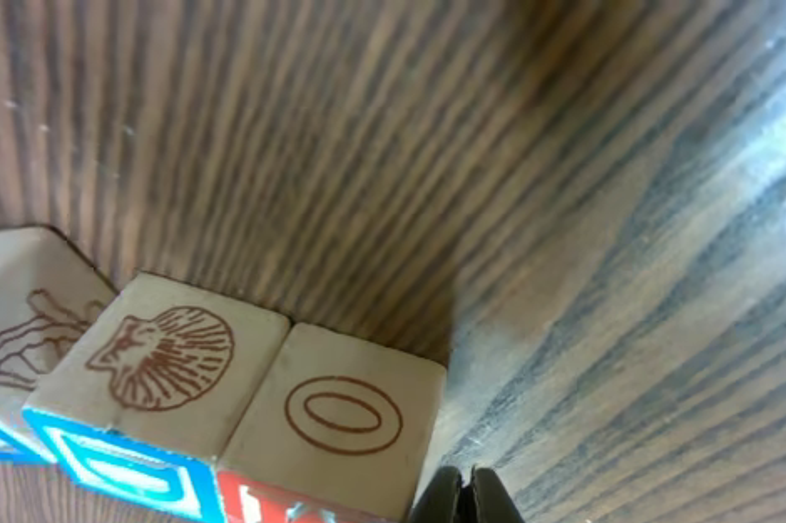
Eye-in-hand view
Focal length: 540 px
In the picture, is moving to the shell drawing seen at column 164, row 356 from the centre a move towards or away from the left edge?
towards
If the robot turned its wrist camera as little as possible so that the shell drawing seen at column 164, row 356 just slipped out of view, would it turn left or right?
right
